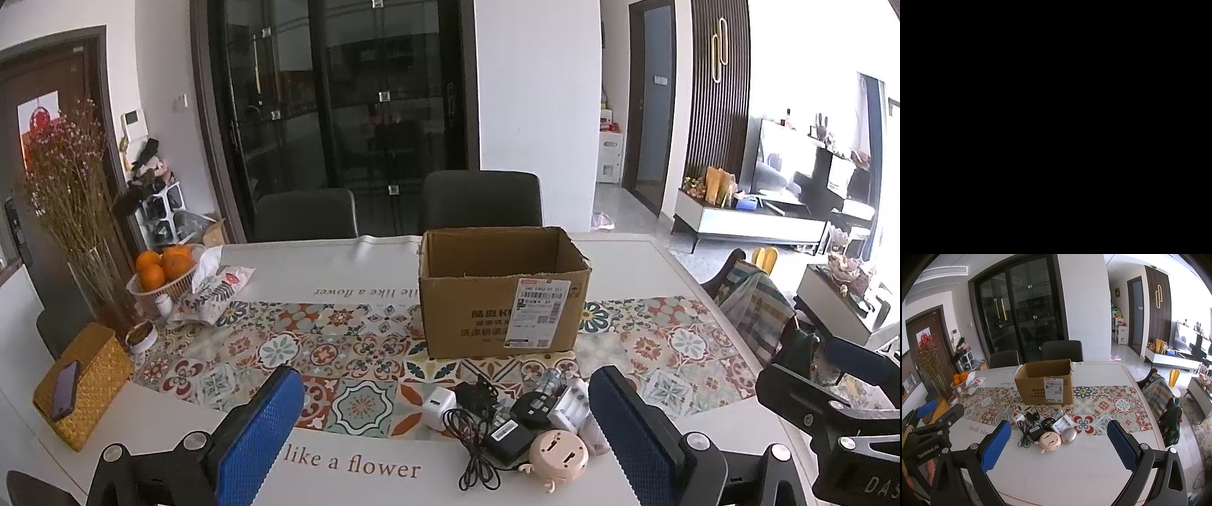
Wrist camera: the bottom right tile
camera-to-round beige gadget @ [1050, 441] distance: 36.2cm
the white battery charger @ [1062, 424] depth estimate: 43.0cm
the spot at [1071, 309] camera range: 130.2cm
